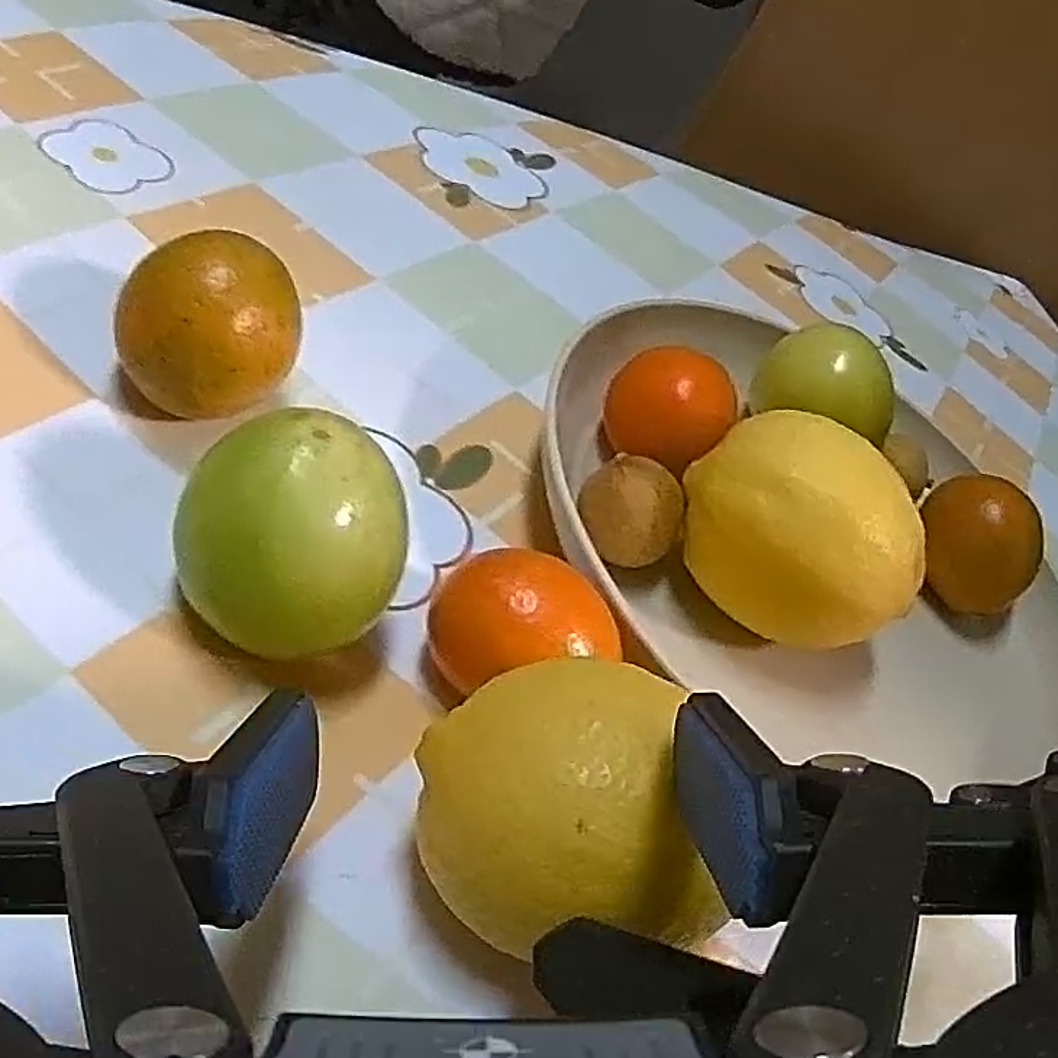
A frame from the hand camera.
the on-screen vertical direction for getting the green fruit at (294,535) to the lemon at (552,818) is down
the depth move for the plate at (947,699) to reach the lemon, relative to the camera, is closer
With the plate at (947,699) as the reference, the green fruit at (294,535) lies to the left in the picture.
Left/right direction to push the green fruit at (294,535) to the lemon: right.
